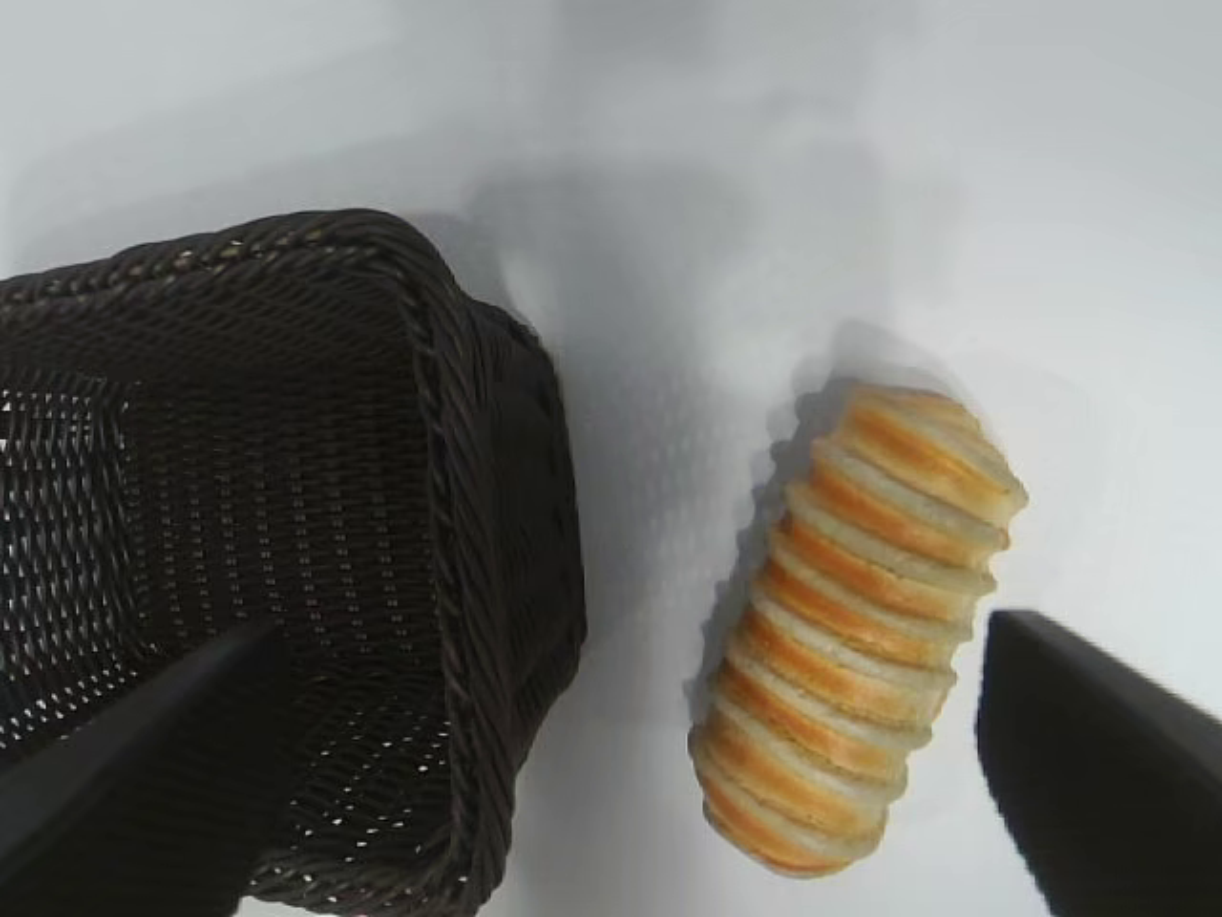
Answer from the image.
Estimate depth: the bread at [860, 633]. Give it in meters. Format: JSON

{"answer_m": 0.258}

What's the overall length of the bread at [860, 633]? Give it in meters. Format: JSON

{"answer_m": 0.138}

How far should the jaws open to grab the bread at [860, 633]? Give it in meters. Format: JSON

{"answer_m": 0.058}

